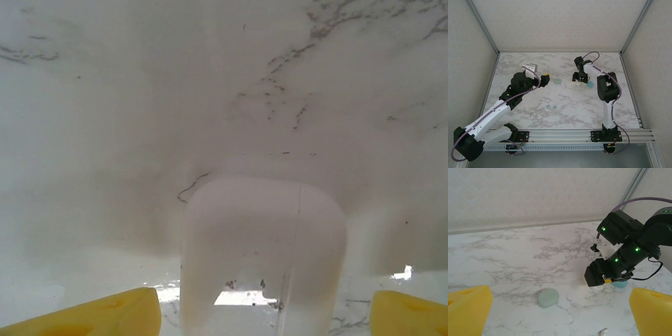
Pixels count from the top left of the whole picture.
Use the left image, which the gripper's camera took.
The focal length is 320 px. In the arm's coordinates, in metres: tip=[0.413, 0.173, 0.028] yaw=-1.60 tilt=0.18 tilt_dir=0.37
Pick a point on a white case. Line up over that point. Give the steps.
White case: pixel (263, 269)
Spot straight below the gripper: (268, 300)
Gap right in the image ≈ -0.001 m
Gap up in the image ≈ 0.013 m
Image right, in the arm's axes = (cos(yaw), sin(yaw)) = (cos(-1.60), sin(-1.60)) = (-0.029, -1.000)
Image up, in the arm's axes = (-sin(yaw), cos(yaw)) = (1.000, -0.029)
Move = gap right * image right + gap up * image up = -0.001 * (-0.029, -1.000) + 0.013 * (1.000, -0.029) = (0.013, 0.001) m
Target = tip + move = (0.413, 0.173) + (0.013, 0.001) = (0.426, 0.174) m
Length of the move = sqrt(0.013^2 + 0.001^2) = 0.013 m
Lined up before the move (within 0.02 m)? 0.013 < 0.02, so yes
